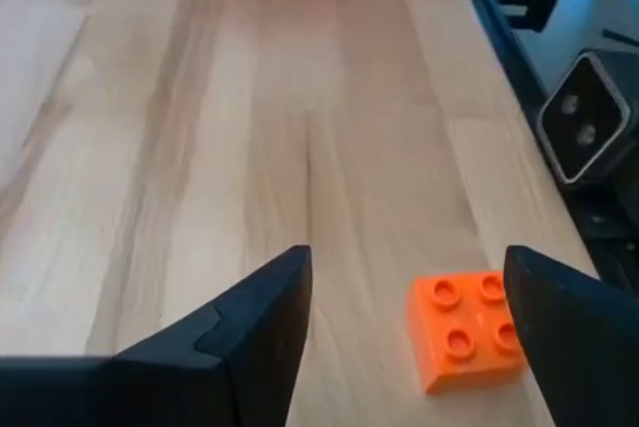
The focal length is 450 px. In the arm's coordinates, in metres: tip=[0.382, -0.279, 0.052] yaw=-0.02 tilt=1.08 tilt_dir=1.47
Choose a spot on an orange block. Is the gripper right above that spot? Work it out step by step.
Orange block: at (463, 332)
Going straight down, the gripper lands at: (370, 356)
Offset right in the picture ≈ 0.025 m
Offset up in the picture ≈ 0.000 m
Picture right, in the arm's axes = (cos(yaw), sin(yaw)) = (cos(-0.02), sin(-0.02)) = (1.000, -0.020)
Picture up, in the arm's axes = (-sin(yaw), cos(yaw)) = (0.020, 1.000)
Move = offset right × picture right + offset up × picture up = 0.025 × (1.000, -0.020) + 0.000 × (0.020, 1.000) = (0.025, -0.001) m
Goal = tip + move = (0.382, -0.279) + (0.025, -0.001) = (0.407, -0.280) m
Distance to move = √(0.025² + (-0.001)²) = 0.025 m
Lined up (within 0.02 m)? 0.025 ≥ 0.02, so no
